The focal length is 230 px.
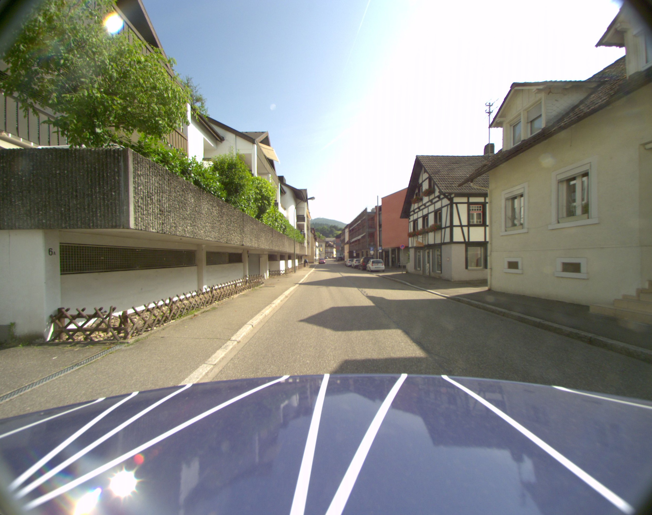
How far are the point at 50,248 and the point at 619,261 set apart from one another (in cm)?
1205

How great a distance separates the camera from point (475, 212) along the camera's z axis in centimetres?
1396

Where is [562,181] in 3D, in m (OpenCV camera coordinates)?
(7.18, -2.40, 7.00)

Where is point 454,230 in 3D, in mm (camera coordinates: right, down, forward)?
(7663, -1802, 13806)

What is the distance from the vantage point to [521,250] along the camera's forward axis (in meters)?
8.49

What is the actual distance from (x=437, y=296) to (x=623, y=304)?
5.41m

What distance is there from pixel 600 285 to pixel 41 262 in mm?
12108

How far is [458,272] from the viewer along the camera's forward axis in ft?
45.8

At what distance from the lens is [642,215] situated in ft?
17.2

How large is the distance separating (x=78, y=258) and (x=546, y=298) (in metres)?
12.7

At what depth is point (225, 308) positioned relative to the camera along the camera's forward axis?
24.5 feet

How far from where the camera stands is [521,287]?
846cm

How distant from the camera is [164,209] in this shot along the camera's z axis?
4.62 metres

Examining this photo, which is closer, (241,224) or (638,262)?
(638,262)

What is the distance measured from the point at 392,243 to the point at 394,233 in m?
1.35

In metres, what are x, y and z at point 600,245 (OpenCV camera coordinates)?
(7.15, -0.37, 6.01)

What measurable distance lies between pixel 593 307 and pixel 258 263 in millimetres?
17490

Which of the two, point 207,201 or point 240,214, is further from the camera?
point 240,214

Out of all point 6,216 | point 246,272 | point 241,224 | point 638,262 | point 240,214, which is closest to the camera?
point 6,216

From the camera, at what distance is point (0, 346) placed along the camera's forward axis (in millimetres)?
3756

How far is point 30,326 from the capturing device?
3.79 metres

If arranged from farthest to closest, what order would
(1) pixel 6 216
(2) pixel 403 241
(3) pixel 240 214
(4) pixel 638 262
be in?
1. (2) pixel 403 241
2. (3) pixel 240 214
3. (4) pixel 638 262
4. (1) pixel 6 216

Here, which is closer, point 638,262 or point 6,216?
point 6,216
